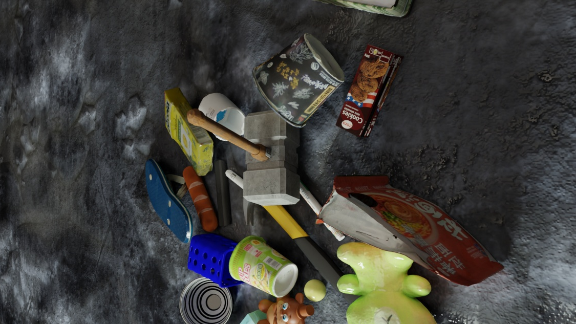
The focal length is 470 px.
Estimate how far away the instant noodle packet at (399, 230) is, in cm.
66.6
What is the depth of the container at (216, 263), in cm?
101.7
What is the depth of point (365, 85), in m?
0.761
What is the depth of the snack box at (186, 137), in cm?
106.6
